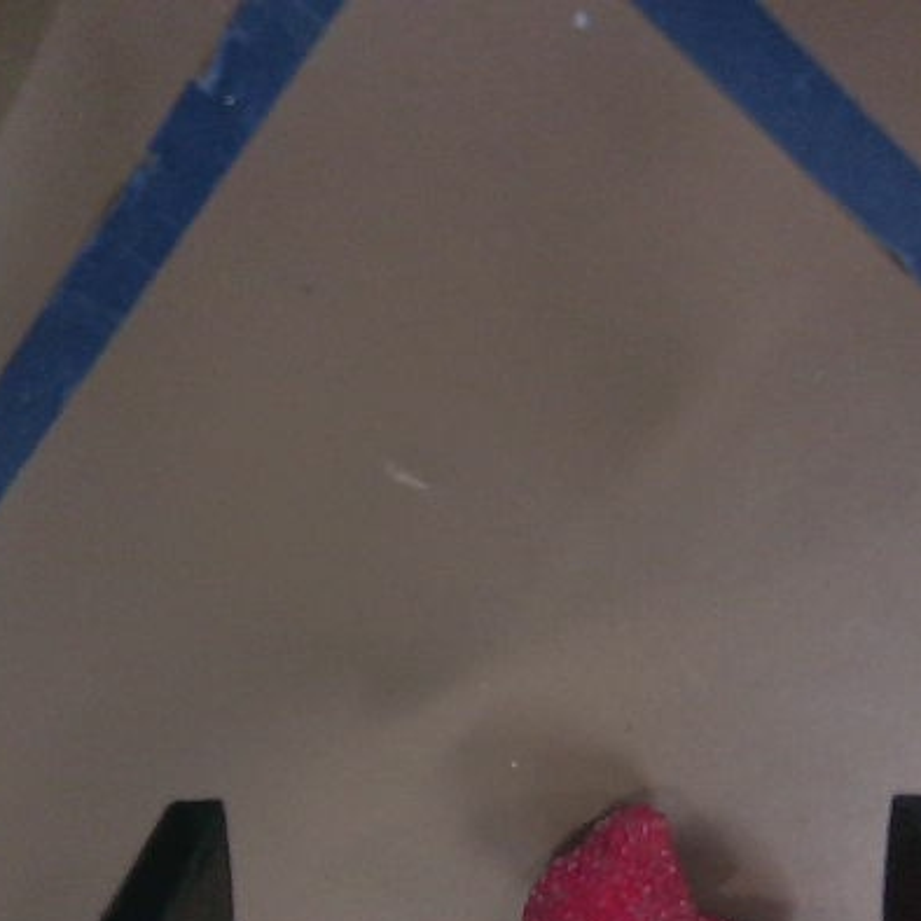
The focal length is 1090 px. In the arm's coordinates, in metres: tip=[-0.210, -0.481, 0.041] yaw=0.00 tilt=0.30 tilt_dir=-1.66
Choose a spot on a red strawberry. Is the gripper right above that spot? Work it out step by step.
Red strawberry: at (608, 912)
Where the gripper would land: (551, 702)
Gap right in the image ~ 0.010 m
Gap up in the image ~ -0.029 m
Image right, in the arm's axes = (cos(yaw), sin(yaw)) = (cos(0.00), sin(0.00)) = (1.000, 0.000)
Image up, in the arm's axes = (-sin(yaw), cos(yaw)) = (0.000, 1.000)
Move = gap right * image right + gap up * image up = 0.010 * (1.000, 0.000) + (-0.029) * (0.000, 1.000) = (0.010, -0.029) m
Goal = tip + move = (-0.210, -0.481) + (0.010, -0.029) = (-0.200, -0.510) m
Length of the move = sqrt(0.010**2 + (-0.029)**2) = 0.031 m
Lined up (within 0.02 m)? 0.031 >= 0.02, so no
